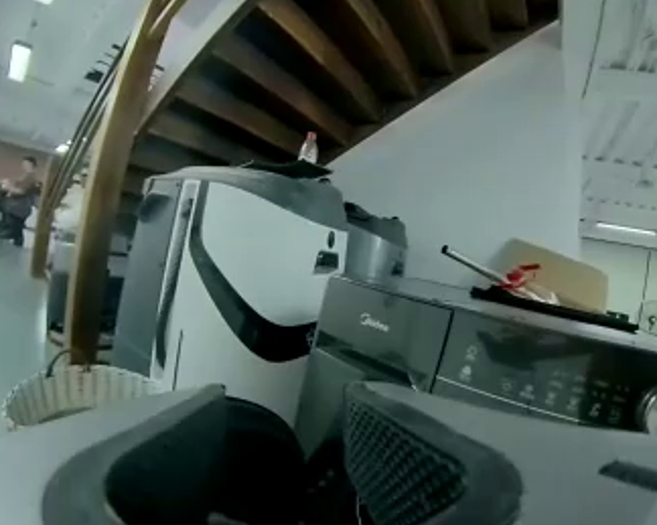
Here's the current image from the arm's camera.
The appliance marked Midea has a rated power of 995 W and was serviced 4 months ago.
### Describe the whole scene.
Several appliances stand close together beneath a wooden staircase in a large indoor space with bright ceiling lights. A few loose items rest on top of the appliances, and a basket sits off to the left. A person is visible in the far background, and dark gripper fingers fill the bottom of the view.

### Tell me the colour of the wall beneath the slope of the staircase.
The wall beneath the staircase is white.

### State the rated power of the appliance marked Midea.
995 W.

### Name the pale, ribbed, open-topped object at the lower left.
A basket.

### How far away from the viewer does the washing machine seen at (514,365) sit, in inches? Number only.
13.3

